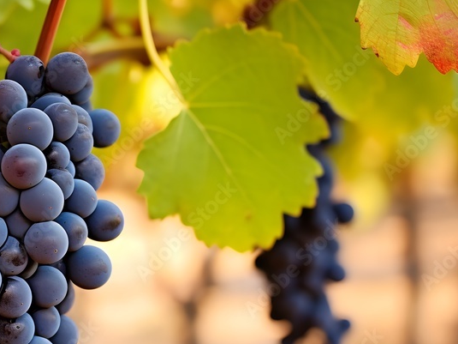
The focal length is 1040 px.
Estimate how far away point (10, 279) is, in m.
0.339
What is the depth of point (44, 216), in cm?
33.6
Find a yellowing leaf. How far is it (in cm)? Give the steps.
Location: (234, 140)
Edges: (219, 244), (250, 32)
Size in the image = sqrt((250 - 219)**2 + (244 - 32)**2) = 214 px
True size ~ 9.1 cm
Depth = focal length * true size / size in the image = 1040 * 9.1 / 214 = 44.2 cm
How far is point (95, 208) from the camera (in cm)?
35.7
